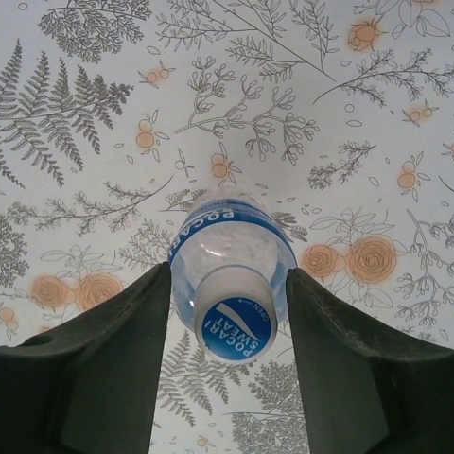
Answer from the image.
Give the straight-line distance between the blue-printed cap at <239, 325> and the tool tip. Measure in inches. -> approximately 1in
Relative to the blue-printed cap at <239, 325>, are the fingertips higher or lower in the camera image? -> higher
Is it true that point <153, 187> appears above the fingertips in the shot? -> yes
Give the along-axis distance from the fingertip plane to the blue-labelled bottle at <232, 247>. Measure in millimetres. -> approximately 12mm
